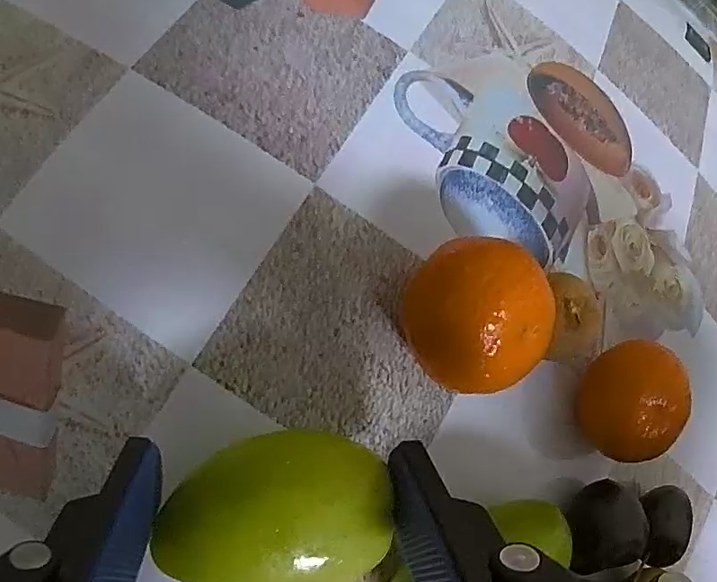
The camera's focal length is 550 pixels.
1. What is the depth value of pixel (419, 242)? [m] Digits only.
0.159
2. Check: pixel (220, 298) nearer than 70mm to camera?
nope
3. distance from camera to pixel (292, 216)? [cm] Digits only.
14.8
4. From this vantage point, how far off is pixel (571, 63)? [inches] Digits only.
7.8
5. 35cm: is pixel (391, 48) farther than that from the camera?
nope
